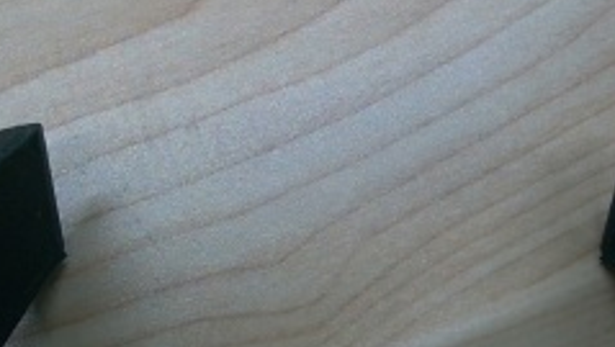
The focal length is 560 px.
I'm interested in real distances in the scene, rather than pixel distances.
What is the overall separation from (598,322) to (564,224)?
0.02 meters

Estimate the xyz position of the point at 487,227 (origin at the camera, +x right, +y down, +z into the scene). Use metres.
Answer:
(0.033, 0.010, 0.104)

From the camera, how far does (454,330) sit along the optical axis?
0.318 feet

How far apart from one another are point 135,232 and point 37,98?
35 millimetres

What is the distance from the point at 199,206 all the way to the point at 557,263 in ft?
0.22

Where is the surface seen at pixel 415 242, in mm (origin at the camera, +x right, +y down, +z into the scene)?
(20, 13, 102)

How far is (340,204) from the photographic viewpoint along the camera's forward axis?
104 millimetres

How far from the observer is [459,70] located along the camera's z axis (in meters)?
0.12

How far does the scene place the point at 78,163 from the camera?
0.344 ft

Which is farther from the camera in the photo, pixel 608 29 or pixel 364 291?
pixel 608 29

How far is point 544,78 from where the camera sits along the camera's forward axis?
115 mm

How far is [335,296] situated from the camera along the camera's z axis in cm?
9.8

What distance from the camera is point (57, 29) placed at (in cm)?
11.5

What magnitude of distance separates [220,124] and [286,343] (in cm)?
4.3

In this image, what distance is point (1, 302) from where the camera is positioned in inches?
2.82

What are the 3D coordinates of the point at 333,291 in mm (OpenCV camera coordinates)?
(4, 21, 98)

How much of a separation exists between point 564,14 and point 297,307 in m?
0.09

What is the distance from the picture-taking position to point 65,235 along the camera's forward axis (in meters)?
0.10

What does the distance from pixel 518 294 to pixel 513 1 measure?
0.209 feet

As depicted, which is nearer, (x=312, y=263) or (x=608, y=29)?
(x=312, y=263)

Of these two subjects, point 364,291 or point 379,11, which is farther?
point 379,11
